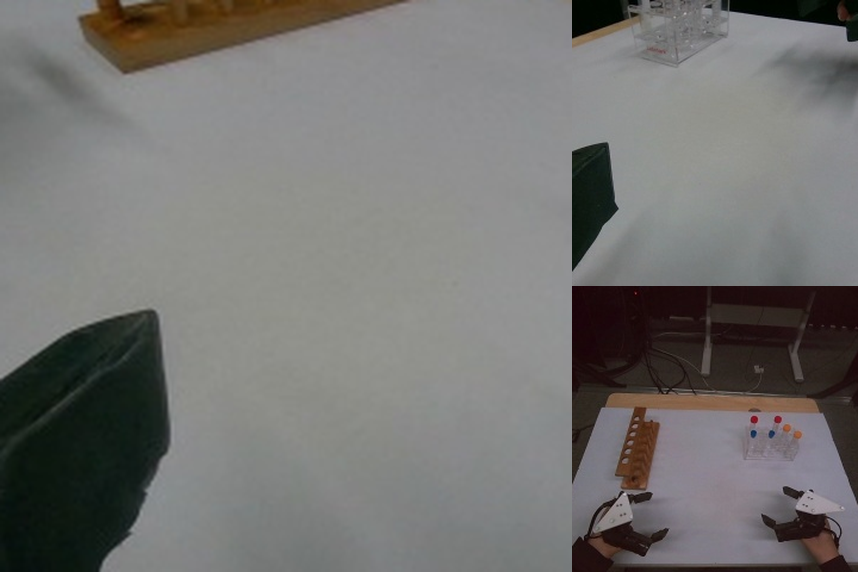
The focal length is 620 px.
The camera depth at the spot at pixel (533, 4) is 43.4 cm.
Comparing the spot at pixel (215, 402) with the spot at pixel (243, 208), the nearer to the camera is the spot at pixel (215, 402).
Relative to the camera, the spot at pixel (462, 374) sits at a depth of 18.9 cm.
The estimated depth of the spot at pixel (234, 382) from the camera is 19.8 cm.
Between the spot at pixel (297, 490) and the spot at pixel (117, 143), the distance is 21.7 cm.
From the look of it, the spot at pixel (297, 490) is 16.7 cm from the camera.
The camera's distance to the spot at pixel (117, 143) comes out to 32.4 cm.
